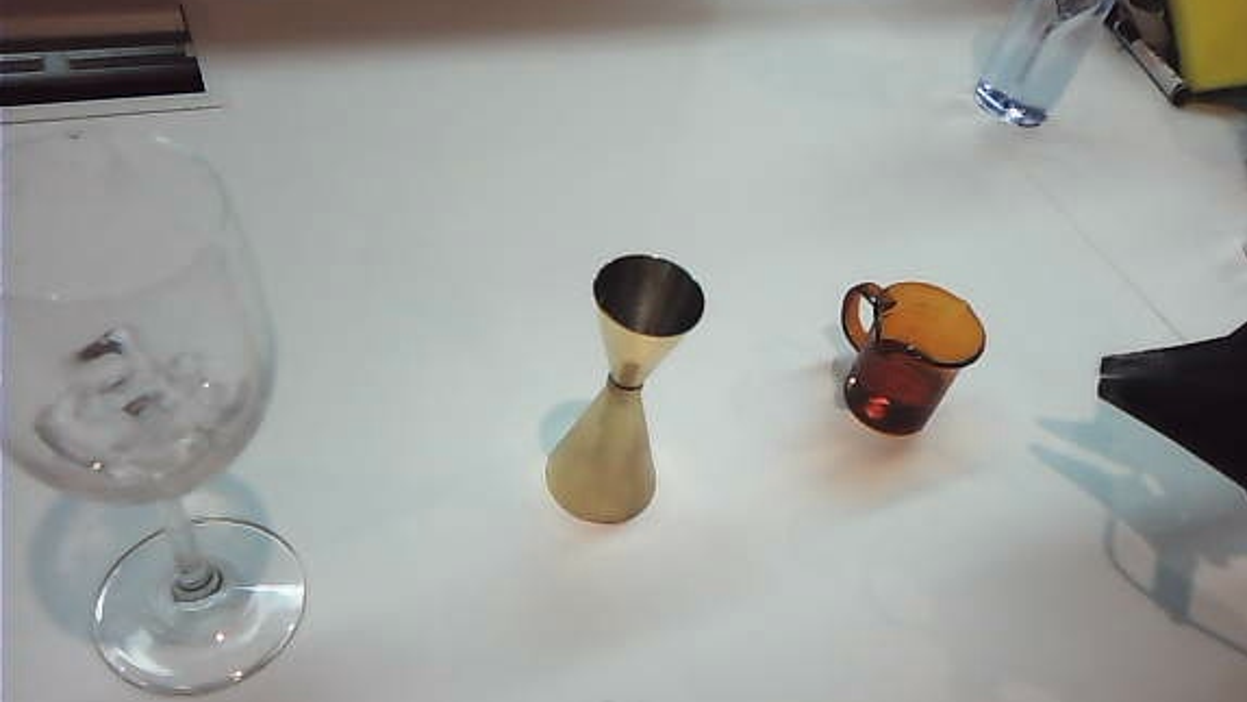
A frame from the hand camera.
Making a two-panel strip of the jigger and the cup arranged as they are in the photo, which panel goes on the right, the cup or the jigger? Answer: the cup
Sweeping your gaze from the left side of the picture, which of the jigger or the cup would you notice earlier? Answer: the jigger
